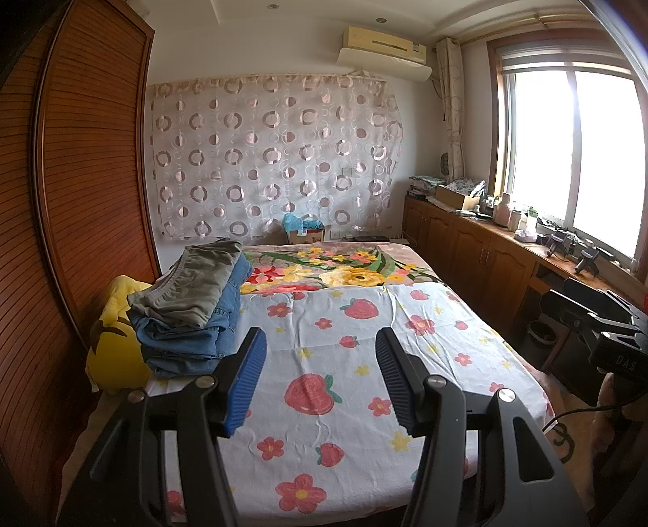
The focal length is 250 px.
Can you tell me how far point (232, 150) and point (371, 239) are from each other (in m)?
1.461

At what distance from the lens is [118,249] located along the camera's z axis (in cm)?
77.6

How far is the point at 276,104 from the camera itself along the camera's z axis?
169.1cm

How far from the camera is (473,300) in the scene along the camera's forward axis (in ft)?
4.985

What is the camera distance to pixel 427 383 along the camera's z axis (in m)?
0.073

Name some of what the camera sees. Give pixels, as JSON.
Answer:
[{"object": "air conditioner", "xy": [385, 53]}]

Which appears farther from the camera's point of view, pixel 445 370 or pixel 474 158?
pixel 474 158

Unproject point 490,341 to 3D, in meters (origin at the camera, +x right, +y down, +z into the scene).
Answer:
(0.353, 0.150, 0.421)

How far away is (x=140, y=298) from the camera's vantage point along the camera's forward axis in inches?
13.35

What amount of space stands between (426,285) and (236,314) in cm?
48.0

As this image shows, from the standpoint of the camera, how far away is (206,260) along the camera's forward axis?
17.70 inches

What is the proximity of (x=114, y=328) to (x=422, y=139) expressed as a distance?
262.7 cm

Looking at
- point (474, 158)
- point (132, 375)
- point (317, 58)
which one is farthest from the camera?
point (474, 158)

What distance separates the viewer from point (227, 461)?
0.221m

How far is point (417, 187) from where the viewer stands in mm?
2126

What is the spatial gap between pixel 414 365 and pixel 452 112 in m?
2.384

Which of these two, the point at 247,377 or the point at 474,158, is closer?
the point at 247,377

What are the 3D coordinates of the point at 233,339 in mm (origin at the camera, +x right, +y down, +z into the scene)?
(-161, 127, 423)
